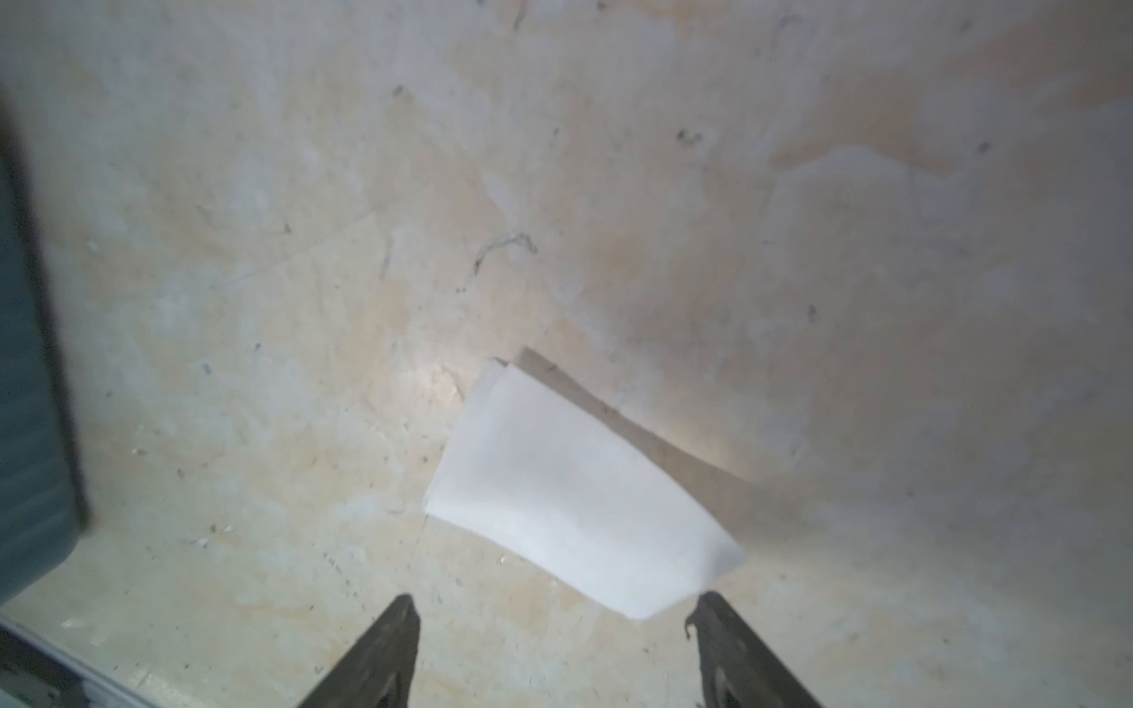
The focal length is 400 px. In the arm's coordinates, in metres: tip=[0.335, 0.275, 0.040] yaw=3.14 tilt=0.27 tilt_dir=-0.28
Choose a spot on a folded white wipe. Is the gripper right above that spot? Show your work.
Folded white wipe: pixel (576, 496)
Going straight down, the gripper lands at: (585, 518)
Offset right in the image ≈ -0.003 m
Offset up in the image ≈ 0.007 m
Image right, in the arm's axes = (cos(yaw), sin(yaw)) = (cos(3.14), sin(3.14)) = (-1.000, 0.002)
Image up, in the arm's axes = (-sin(yaw), cos(yaw)) = (-0.002, -1.000)
Move = offset right × image right + offset up × image up = -0.003 × (-1.000, 0.002) + 0.007 × (-0.002, -1.000) = (0.003, -0.007) m
Target = tip + move = (0.335, 0.275) + (0.003, -0.007) = (0.338, 0.268) m
Length of the move = √(0.003² + (-0.007)²) = 0.008 m
Lined up (within 0.02 m)? 0.008 < 0.02, so yes
